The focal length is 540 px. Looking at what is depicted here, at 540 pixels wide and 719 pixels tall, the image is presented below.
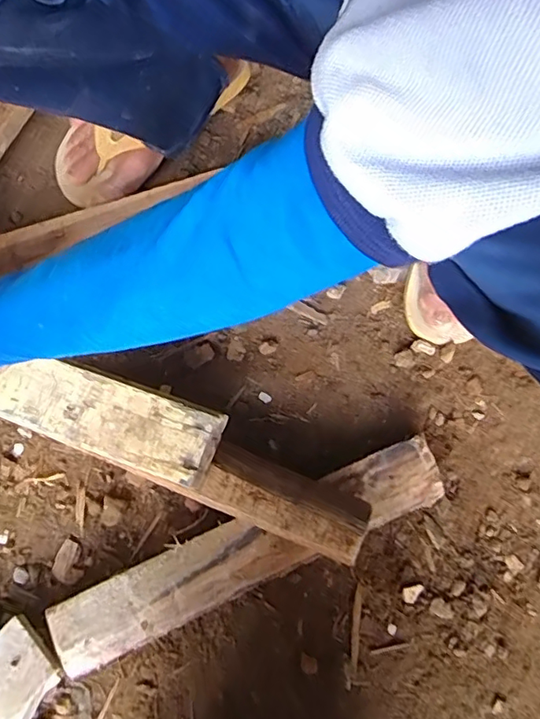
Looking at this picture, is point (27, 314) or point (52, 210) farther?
point (52, 210)

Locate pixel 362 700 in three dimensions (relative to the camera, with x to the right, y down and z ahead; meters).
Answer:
(0.075, 0.277, 0.435)

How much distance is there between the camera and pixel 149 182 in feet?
1.838

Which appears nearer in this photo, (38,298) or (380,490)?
(38,298)

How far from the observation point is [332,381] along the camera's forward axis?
510 millimetres

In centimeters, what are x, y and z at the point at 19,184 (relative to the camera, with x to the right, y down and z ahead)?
(-26.3, -18.4, 56.3)

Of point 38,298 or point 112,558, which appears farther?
point 112,558

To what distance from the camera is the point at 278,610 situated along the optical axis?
18.04 inches

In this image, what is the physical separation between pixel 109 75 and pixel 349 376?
316 millimetres

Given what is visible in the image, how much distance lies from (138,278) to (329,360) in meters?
0.263

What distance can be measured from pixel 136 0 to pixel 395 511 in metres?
0.407

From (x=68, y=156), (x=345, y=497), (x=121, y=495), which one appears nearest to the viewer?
(x=345, y=497)

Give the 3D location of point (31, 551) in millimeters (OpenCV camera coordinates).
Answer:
(-208, 167, 468)

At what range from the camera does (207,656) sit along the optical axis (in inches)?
17.75

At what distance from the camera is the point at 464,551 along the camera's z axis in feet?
1.542

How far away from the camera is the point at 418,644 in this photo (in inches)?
17.60

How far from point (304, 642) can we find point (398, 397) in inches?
9.02

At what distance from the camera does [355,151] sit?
18.4 cm

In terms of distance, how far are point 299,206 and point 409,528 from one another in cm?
34.3

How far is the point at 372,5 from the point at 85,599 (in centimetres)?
42.8

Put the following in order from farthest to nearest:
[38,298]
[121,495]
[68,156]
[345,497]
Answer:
[68,156] → [121,495] → [345,497] → [38,298]

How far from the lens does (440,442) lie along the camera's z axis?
1.628 feet

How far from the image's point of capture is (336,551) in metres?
0.388
